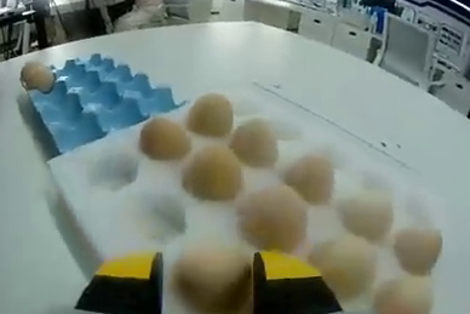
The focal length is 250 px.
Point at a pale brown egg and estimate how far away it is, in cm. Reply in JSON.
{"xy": [164, 141], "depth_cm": 19.0}
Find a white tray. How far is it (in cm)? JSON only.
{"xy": [129, 204], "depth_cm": 15.1}
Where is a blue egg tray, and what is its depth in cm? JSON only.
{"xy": [97, 96], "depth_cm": 27.0}
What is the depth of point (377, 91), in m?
0.473
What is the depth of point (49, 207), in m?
0.170
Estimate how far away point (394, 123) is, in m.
0.354
